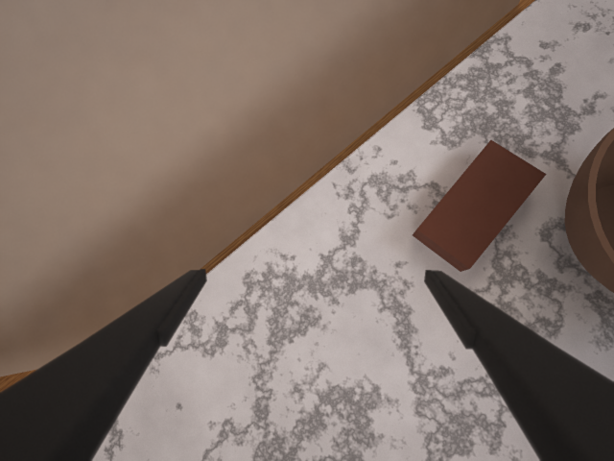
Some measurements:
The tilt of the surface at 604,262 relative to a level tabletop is 84°.
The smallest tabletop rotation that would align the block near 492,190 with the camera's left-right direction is 49°.
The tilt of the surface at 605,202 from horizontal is 0°.
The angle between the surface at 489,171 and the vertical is 90°.
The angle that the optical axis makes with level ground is 75°.
